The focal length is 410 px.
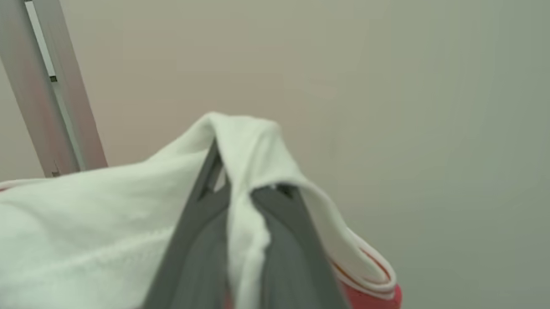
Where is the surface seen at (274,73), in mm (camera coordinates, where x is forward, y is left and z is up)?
(440, 1, 87)

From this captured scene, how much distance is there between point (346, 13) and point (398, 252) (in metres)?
0.311

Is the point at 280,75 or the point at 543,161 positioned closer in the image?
the point at 280,75

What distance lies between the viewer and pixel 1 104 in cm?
43.9

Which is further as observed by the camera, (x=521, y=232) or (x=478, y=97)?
(x=521, y=232)

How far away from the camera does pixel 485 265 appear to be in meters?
0.577

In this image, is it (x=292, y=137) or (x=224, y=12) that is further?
(x=292, y=137)

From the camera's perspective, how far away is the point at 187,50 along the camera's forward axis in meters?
0.424

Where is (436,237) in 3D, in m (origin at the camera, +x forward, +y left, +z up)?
(0.551, -0.198, -0.101)

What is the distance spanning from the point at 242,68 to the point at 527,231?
0.409 m

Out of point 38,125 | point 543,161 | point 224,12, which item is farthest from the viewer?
point 543,161

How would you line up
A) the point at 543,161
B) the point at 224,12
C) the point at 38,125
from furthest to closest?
the point at 543,161, the point at 38,125, the point at 224,12

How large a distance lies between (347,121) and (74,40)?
1.025 ft

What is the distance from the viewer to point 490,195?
0.527 meters

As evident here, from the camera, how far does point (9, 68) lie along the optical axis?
421 mm

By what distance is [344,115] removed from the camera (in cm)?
46.7

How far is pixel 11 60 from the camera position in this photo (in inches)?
16.44

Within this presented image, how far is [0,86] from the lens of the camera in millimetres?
429

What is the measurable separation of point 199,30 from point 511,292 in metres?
0.530

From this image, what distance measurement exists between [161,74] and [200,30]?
0.065m

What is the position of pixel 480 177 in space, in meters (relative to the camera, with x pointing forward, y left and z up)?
(0.514, -0.238, -0.025)

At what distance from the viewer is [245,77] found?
440 mm

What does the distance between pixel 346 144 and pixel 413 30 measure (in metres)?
0.142
